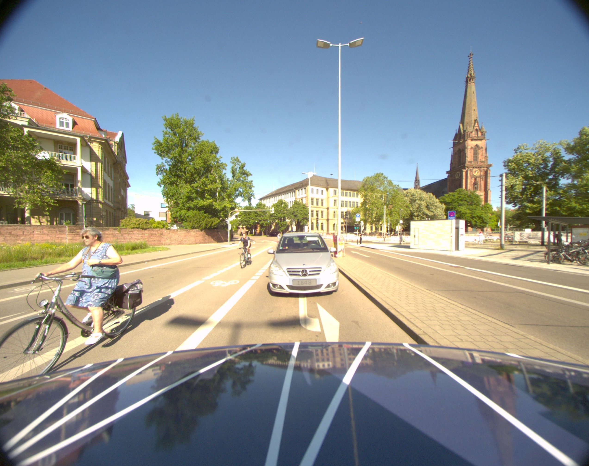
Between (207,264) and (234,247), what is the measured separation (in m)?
16.2

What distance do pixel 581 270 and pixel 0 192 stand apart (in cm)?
4952

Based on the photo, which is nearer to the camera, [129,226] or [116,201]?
[129,226]

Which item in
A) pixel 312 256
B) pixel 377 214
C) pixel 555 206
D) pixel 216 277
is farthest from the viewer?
pixel 377 214

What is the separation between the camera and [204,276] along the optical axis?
8.67 m

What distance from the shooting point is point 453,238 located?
18.1 metres

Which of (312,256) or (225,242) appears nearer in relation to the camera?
(312,256)

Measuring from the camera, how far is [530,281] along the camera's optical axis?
24.2 ft

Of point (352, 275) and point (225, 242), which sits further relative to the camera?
point (225, 242)

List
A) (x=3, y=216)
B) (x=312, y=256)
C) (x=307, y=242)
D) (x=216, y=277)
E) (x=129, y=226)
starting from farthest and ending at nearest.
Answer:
(x=3, y=216)
(x=129, y=226)
(x=216, y=277)
(x=307, y=242)
(x=312, y=256)

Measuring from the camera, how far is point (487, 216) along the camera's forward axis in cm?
7564

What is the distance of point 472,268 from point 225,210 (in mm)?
34283

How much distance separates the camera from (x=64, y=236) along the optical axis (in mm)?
20706

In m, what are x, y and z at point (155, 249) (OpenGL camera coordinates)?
(-12.54, -1.54, -19.12)

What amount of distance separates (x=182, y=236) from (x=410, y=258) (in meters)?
28.0

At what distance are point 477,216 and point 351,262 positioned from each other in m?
89.7

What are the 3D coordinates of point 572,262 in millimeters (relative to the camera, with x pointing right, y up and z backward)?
(14056, -1508, -10444)

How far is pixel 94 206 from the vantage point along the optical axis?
31.2 meters

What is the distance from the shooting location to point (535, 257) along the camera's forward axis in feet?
46.2

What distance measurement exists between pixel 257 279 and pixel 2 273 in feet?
35.5

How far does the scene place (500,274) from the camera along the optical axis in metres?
8.73

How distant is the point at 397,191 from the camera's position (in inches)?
2402

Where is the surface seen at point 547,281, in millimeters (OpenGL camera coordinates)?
(9014, -1719, -7352)
